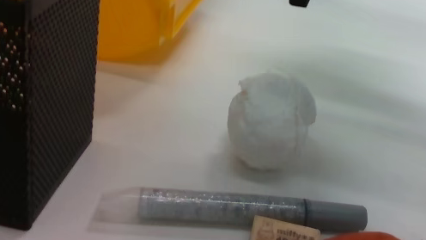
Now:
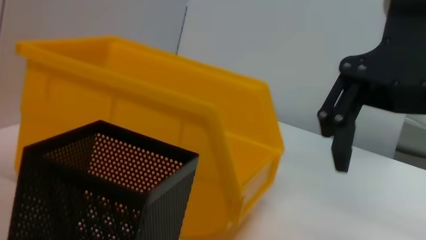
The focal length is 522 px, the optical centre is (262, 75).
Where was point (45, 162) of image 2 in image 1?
out of view
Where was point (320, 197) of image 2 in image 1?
[263, 3]
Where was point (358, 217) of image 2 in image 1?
[304, 20]
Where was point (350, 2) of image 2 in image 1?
out of view
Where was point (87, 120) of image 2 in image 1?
out of view
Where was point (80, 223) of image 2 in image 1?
out of view
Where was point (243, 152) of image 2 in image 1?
out of view
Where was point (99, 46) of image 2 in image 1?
out of view
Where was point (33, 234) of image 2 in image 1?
out of view
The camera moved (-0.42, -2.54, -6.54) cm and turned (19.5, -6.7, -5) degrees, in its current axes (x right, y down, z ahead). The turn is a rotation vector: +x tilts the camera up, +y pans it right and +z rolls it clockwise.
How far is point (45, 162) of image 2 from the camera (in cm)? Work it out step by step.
In image 1: out of view, so can't triangulate
Depth by eye ≈ 26.7 cm
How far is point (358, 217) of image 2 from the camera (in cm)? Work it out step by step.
In image 1: (304, 20)
Lens distortion: small
Without the rotation = (304, 20) rotated by (-19.5, 6.7, 5) degrees = (365, 208)
Disparity in y = 208 - 217 = -9 px, too small to triangulate
Depth by eye ≈ 56.6 cm
